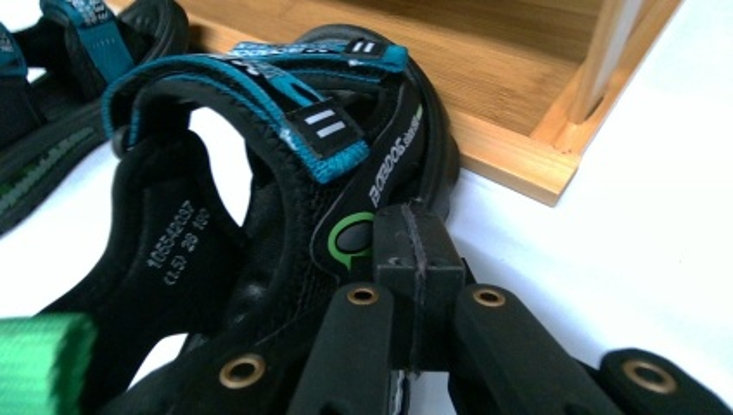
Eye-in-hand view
### Between the point at (161,82) and the point at (600,308), which is at greater depth?
The point at (600,308)

### What's the distance from my viewpoint to the point at (559,217)?
About 14.1cm

### I want to know how far the point at (434,64) is from the camera.
About 19.2cm

### Depth check: which is nearer the camera, the point at (521,265) or the point at (486,116)?
The point at (521,265)

### How far apart are the point at (600,308) and the point at (486,116) in real space, point to point?
About 8.9cm

### What distance is there between the point at (673,118) and the point at (521,265)?
About 8.7cm

### What is the distance between the camera and the point at (673,118)?
About 14.8cm

### The point at (161,82) from the point at (434,64), distance?
About 14.2cm

